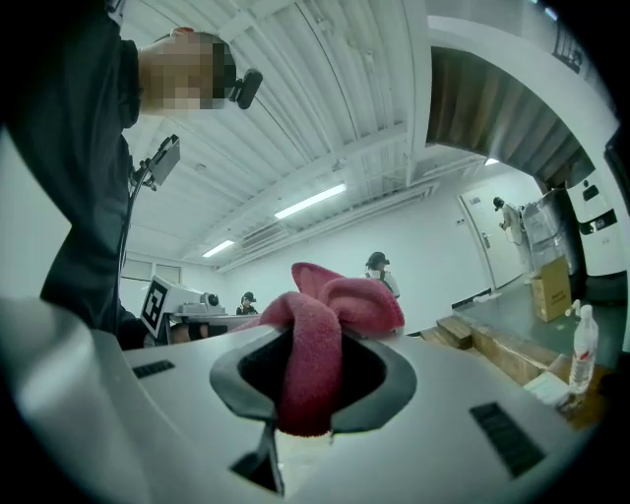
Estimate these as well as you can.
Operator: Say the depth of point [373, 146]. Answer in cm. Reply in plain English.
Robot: Point [373, 146] sits 159.7 cm from the camera.
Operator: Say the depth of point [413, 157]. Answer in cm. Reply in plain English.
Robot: Point [413, 157] sits 170.1 cm from the camera.
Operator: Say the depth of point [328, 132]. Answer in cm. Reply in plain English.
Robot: Point [328, 132] sits 152.1 cm from the camera.
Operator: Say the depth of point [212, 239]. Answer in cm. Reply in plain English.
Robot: Point [212, 239] sits 294.5 cm from the camera.
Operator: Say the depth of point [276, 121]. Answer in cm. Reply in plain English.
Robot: Point [276, 121] sits 128.1 cm from the camera.
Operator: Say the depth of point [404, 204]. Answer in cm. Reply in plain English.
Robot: Point [404, 204] sits 272.8 cm from the camera.
